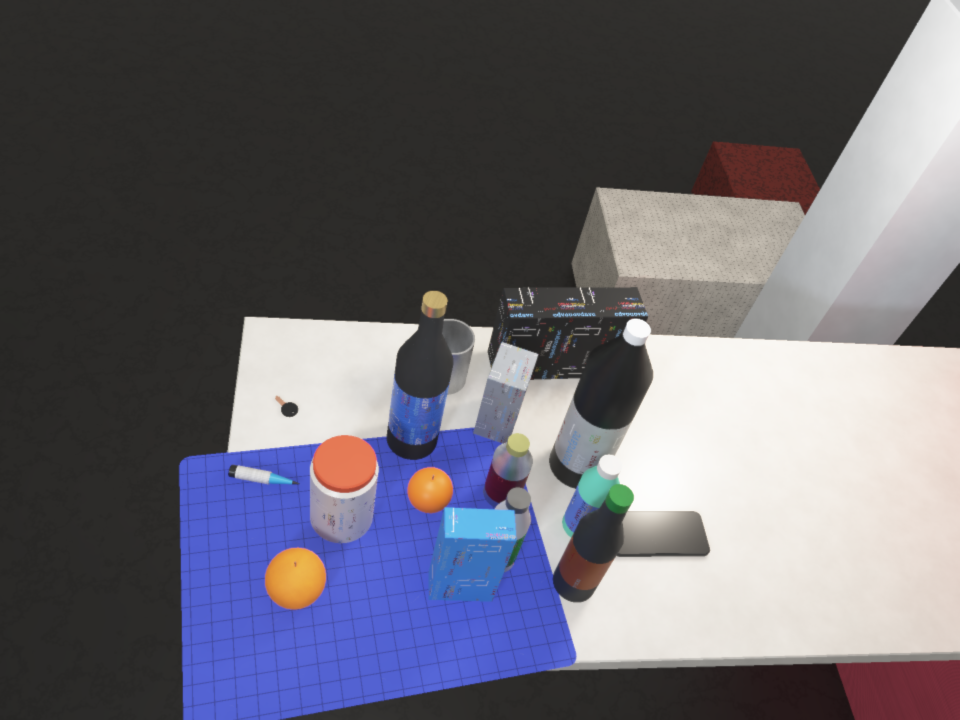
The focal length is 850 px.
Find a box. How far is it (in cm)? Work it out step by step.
Pixel: (504, 392)
Opposite edges: (485, 387), (523, 399)
Apparent size = sqrt((523 - 485)^2 + (399 - 387)^2) = 40 px
True size ≈ 5.6 cm
Distance = focal length * true size / apparent size = 850 * 5.6 / 40 = 119.0 cm
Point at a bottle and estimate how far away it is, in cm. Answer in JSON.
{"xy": [591, 491], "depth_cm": 111.4}
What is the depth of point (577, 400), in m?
1.14
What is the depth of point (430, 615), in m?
1.10
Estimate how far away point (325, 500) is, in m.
1.06
